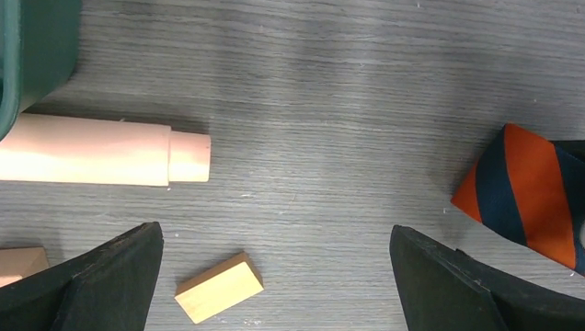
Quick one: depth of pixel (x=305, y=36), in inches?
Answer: 8.3 in
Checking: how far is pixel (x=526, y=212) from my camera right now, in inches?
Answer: 8.4 in
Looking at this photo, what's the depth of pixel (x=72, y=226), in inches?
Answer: 8.9 in
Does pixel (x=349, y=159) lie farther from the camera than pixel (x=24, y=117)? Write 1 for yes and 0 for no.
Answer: 1
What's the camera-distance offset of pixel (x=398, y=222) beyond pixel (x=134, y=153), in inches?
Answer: 2.8 in
